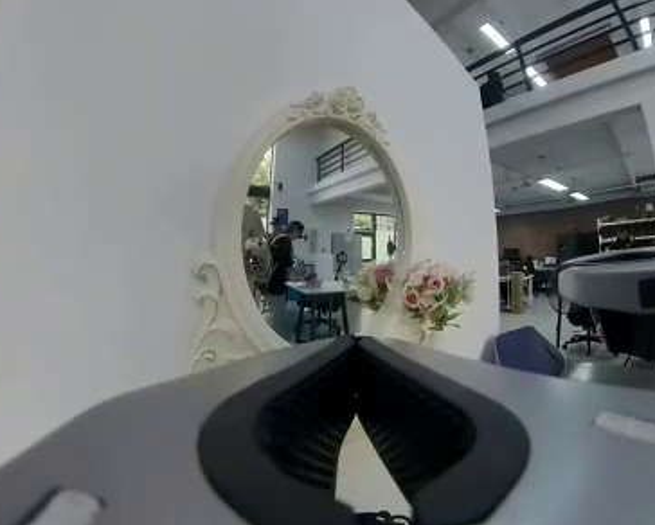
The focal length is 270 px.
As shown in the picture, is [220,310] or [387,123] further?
[387,123]

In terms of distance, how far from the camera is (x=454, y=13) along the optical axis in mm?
2745

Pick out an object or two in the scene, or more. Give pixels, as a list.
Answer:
- mirror [312,245]

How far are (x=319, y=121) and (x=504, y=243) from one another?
6.274 m

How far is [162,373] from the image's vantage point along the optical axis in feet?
1.588

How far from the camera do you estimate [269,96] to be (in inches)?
21.29

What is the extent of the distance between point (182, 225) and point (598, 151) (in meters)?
4.427

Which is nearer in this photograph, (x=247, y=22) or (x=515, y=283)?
(x=247, y=22)

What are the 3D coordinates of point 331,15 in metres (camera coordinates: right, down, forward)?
(0.000, -0.721, 0.601)

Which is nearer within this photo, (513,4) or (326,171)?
(326,171)

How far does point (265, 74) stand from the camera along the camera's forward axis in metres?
0.532

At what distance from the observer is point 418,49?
794 millimetres

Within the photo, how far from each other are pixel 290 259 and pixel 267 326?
0.493 feet

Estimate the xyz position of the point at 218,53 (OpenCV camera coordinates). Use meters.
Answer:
(-0.256, -0.455, 0.479)

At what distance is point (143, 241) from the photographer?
45.8 centimetres

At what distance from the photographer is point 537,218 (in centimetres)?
500.3

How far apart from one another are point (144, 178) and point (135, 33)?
0.336 m

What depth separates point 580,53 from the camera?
58.26 inches
